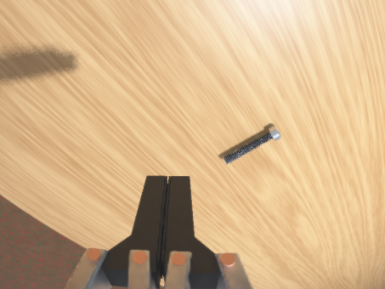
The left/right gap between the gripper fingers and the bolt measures 7.1 centimetres right.
